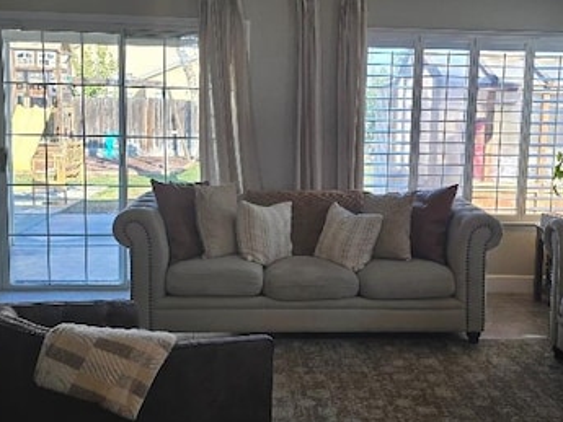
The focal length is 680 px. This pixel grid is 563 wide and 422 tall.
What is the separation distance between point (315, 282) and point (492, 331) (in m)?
1.29

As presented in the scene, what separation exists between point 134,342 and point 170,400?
22 cm

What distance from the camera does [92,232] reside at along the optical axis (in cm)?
539

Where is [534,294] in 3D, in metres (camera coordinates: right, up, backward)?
(1.98, -0.65, -5.31)

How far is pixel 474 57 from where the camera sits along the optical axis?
17.3 ft

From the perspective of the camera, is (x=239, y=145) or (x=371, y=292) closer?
(x=371, y=292)

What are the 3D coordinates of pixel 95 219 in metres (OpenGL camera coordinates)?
(-1.43, -0.06, -5.37)

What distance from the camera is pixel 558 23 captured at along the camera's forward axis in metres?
5.21

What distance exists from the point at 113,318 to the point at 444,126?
3.43 meters

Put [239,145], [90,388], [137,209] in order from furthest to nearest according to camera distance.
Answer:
[239,145] → [137,209] → [90,388]

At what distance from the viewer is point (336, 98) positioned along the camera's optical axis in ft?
17.0

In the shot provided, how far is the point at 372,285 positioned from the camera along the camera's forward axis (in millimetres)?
4232

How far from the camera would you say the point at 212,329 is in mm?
4254

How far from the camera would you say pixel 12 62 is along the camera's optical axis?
5135mm

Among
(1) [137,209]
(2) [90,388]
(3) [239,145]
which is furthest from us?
(3) [239,145]

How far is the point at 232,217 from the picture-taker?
446 cm

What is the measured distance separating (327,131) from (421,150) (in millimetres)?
785

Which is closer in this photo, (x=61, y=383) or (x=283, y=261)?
(x=61, y=383)

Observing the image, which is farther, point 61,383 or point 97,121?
point 97,121

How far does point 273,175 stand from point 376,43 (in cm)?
130

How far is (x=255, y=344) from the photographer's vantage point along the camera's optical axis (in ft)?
7.42

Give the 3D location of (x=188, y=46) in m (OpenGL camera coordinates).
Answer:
(-0.70, 1.25, -5.18)

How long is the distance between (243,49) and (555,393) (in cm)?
313
